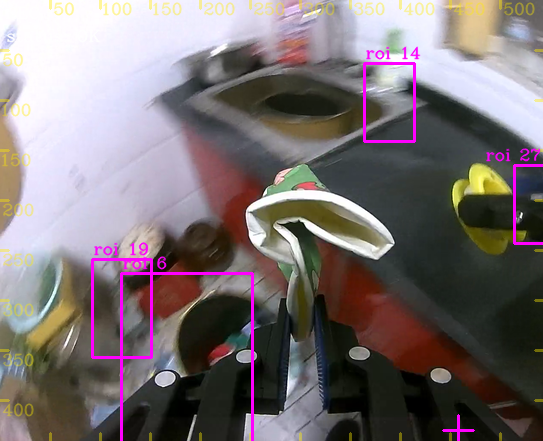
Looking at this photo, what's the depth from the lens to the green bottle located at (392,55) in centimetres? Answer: Close to 52.3 centimeters.
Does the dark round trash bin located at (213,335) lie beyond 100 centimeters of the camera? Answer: No.
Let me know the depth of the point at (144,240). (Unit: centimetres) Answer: Around 90.4 centimeters.
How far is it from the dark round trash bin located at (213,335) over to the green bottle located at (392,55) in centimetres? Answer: They're about 86.4 centimeters apart.
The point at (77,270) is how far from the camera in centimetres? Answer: Around 87.5 centimeters.
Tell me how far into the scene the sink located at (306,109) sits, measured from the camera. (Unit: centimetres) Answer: Estimated at 63.1 centimeters.
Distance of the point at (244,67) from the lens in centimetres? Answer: Maybe 72.3 centimeters.
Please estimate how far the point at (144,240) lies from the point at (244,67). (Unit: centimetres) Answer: Around 69.1 centimeters.
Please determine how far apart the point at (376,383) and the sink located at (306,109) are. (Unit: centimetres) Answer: Roughly 66.6 centimeters in a straight line.
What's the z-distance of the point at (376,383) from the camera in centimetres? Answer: It's about 5.8 centimeters away.
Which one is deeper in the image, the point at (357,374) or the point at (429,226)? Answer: The point at (429,226) is farther.
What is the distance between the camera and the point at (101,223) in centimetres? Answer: The depth is 89.0 centimeters.
